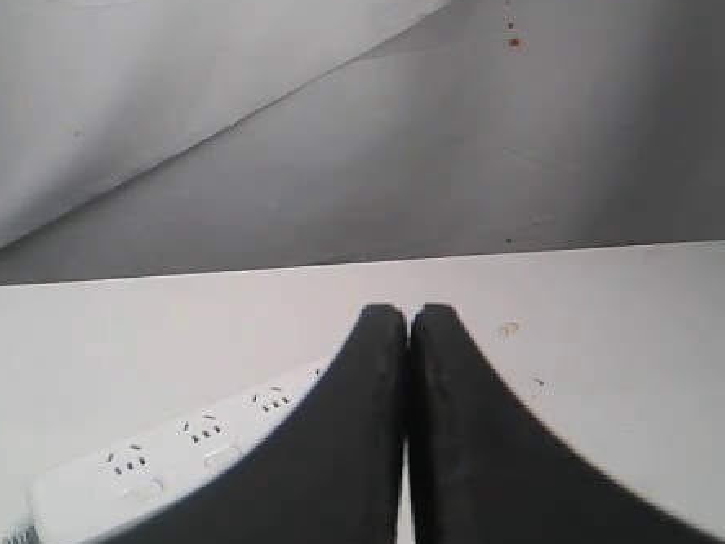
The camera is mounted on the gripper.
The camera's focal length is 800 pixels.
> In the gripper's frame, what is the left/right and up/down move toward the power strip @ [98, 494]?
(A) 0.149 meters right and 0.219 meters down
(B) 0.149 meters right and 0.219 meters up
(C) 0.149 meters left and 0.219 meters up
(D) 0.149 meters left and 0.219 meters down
D
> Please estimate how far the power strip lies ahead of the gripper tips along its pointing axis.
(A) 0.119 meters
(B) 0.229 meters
B
